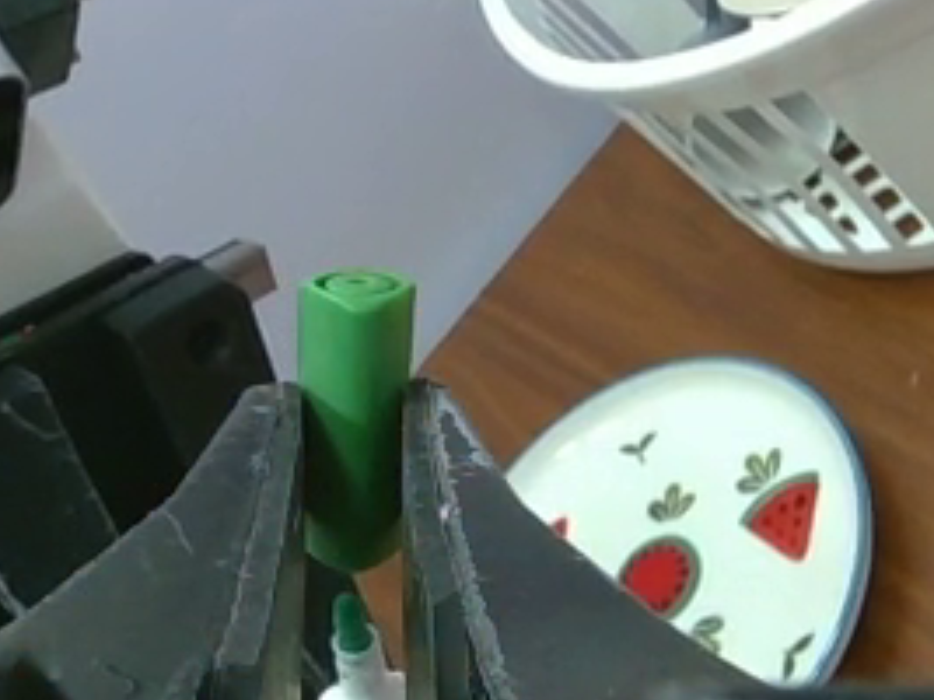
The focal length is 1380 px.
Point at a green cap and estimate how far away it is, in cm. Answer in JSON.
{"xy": [358, 316], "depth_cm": 13.7}
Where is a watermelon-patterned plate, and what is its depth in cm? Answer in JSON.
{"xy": [708, 484], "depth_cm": 55.7}
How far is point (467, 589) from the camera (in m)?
0.090
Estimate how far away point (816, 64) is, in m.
0.451
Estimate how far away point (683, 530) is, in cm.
55.1
